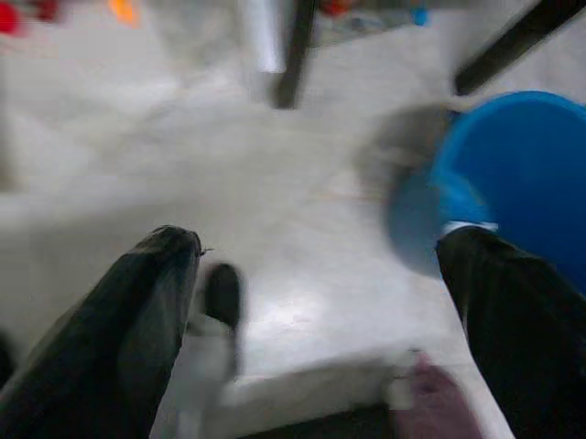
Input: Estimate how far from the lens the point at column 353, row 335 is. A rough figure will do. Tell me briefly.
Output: 649 mm.
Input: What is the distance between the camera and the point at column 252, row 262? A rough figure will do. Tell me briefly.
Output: Around 628 mm.
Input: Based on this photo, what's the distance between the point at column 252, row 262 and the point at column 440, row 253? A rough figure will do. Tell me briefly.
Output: Around 542 mm, point to point.
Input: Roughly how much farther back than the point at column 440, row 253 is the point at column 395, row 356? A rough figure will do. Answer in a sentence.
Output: The point at column 395, row 356 is farther by 558 mm.
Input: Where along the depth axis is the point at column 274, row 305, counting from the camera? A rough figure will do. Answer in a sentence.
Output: I'd say 631 mm.
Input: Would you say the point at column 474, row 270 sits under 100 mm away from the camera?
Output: Yes.
